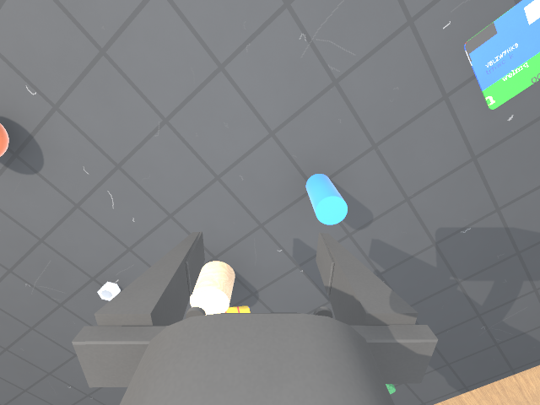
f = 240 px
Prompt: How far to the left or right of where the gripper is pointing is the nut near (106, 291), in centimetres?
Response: 16.1 cm to the left

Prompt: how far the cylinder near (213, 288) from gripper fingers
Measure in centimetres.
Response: About 9.8 cm

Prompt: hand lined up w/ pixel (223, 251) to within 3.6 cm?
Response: No

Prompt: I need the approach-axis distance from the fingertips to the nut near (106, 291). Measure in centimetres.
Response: About 9.0 cm

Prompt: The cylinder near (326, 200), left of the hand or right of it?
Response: Right

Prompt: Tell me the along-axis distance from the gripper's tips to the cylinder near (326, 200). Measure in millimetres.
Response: About 32 mm

